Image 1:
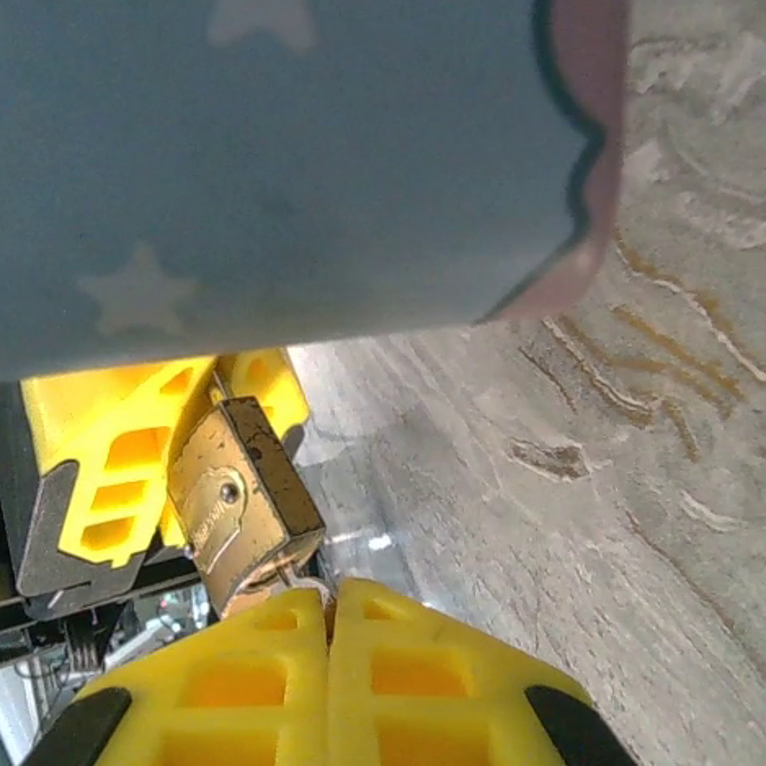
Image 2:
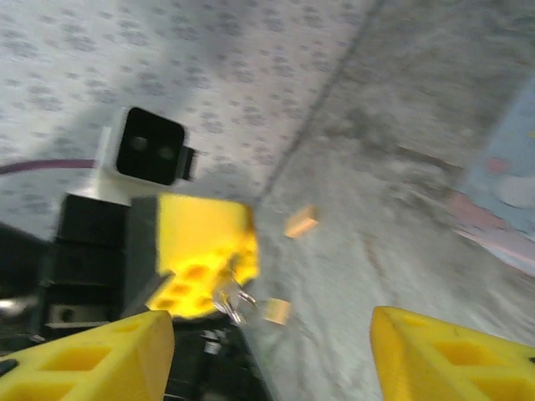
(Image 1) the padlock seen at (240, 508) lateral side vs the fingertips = left
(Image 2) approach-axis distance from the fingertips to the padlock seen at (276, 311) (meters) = 0.272
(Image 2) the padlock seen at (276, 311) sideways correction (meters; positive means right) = 0.011
